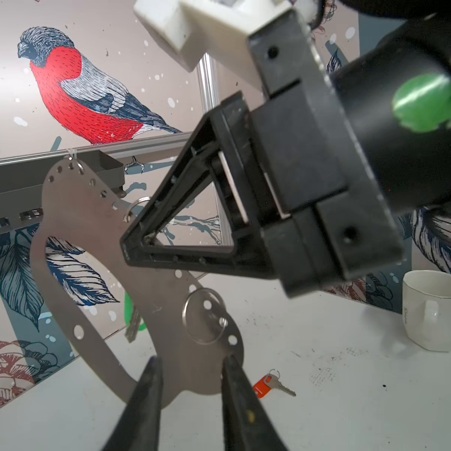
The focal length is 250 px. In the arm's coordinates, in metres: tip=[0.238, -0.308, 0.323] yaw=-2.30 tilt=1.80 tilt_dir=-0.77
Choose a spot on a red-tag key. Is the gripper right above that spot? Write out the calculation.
Red-tag key: at (270, 384)
Spot straight below the gripper: below the picture
Error right in the picture ≈ 0.092 m
Error up in the picture ≈ 0.280 m
Picture right, in the arm's axes = (cos(yaw), sin(yaw)) = (cos(-2.30), sin(-2.30)) = (-0.666, -0.746)
Picture up, in the arm's axes = (-sin(yaw), cos(yaw)) = (0.746, -0.666)
Move = error right · picture right + error up · picture up = 0.092 · (-0.666, -0.746) + 0.280 · (0.746, -0.666) = (0.148, -0.255) m
Target = tip + move = (0.238, -0.308) + (0.148, -0.255) = (0.386, -0.563) m
Length of the move = √(0.148² + (-0.255)²) = 0.295 m
Lined up (within 0.02 m)? 0.295 ≥ 0.02, so no
